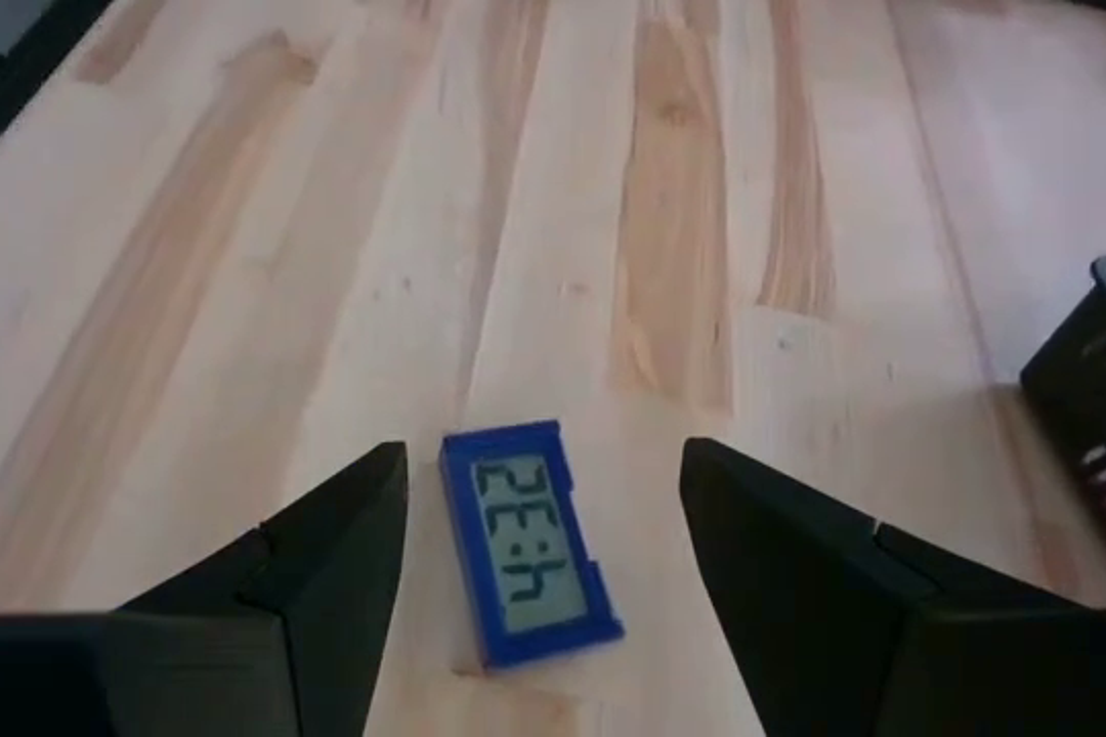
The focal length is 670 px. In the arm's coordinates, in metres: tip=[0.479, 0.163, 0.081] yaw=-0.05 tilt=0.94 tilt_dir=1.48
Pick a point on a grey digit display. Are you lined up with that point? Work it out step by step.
Grey digit display: at (533, 564)
Going straight down, the gripper lands at: (520, 597)
Gap right in the picture ~ 0.004 m
Gap up in the picture ~ 0.008 m
Picture right, in the arm's axes = (cos(yaw), sin(yaw)) = (cos(-0.05), sin(-0.05)) = (0.999, -0.050)
Picture up, in the arm's axes = (-sin(yaw), cos(yaw)) = (0.050, 0.999)
Move = gap right * picture right + gap up * picture up = 0.004 * (0.999, -0.050) + 0.008 * (0.050, 0.999) = (0.004, 0.008) m
Goal = tip + move = (0.479, 0.163) + (0.004, 0.008) = (0.483, 0.171) m
Distance to move = sqrt(0.004**2 + 0.008**2) = 0.009 m
Lined up (within 0.02 m)? 0.009 < 0.02, so yes
